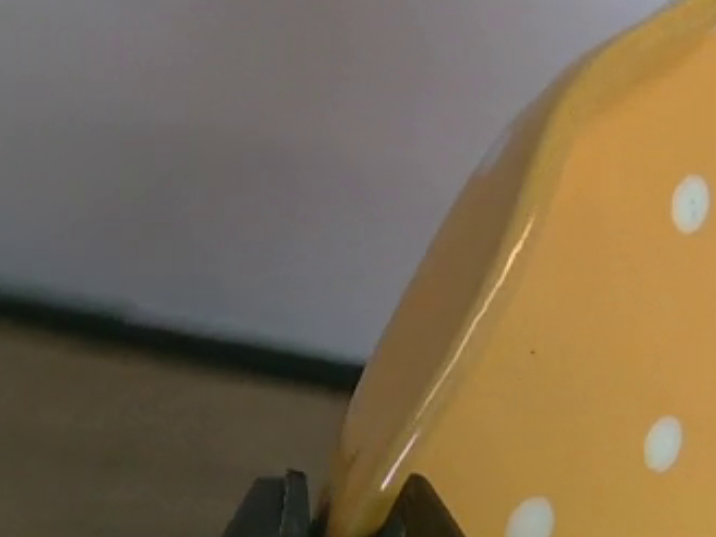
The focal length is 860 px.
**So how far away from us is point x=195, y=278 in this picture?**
18.0 in.

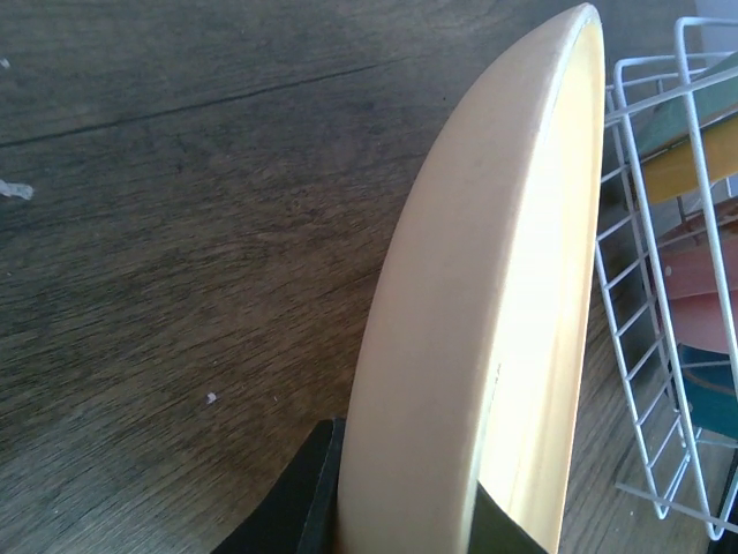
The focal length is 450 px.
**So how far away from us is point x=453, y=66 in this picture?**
8.5 in.

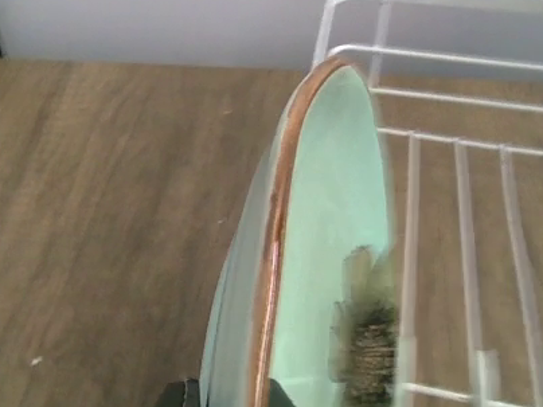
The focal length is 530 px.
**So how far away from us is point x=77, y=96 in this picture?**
17.5 in.

